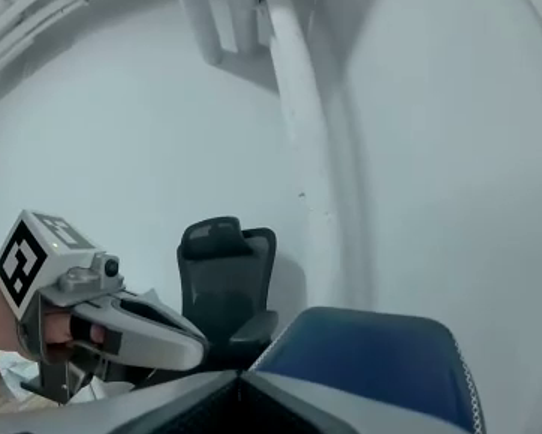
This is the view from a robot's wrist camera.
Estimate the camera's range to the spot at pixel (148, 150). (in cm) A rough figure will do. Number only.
121
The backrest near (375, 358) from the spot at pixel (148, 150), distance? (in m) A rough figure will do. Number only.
1.39
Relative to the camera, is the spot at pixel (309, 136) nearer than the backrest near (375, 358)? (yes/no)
No
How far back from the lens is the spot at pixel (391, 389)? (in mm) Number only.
275
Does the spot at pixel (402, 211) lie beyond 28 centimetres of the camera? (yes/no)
Yes
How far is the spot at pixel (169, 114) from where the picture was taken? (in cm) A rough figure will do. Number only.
122
